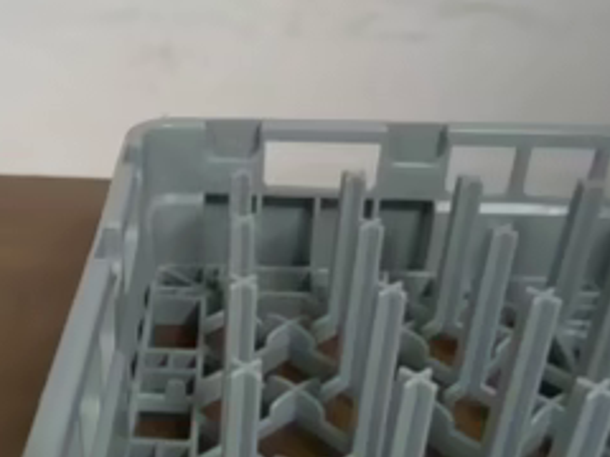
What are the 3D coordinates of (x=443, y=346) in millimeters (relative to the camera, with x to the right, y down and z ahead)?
(67, 60, 443)

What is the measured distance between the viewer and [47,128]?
0.609 m

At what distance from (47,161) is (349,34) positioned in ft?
0.792

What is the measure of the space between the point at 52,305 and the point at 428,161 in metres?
0.221

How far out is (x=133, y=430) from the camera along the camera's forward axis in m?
0.347

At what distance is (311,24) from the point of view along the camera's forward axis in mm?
589

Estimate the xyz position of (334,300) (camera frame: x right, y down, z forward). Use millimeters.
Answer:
(13, 37, 436)

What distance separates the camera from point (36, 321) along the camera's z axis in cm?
44.3

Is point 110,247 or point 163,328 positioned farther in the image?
point 163,328

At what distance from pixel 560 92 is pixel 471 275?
0.214m

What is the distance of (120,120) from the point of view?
2.003 feet

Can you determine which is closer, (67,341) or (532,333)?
(67,341)

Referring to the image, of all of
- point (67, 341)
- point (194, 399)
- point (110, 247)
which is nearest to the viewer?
point (67, 341)

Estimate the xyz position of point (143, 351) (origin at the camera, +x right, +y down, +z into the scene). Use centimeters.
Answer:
(-7.9, 6.0, 39.7)

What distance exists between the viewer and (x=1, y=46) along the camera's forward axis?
1.899ft

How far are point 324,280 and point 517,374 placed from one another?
0.496 ft

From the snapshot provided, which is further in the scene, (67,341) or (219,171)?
(219,171)

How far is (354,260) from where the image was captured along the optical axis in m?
0.384

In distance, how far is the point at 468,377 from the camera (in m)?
0.404

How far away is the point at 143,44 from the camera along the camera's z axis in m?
0.586

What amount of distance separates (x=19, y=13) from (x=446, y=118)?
313mm

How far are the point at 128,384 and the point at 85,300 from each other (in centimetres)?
8.8

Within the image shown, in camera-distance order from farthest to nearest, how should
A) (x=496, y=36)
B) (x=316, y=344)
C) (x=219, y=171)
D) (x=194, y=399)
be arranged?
(x=496, y=36), (x=219, y=171), (x=316, y=344), (x=194, y=399)
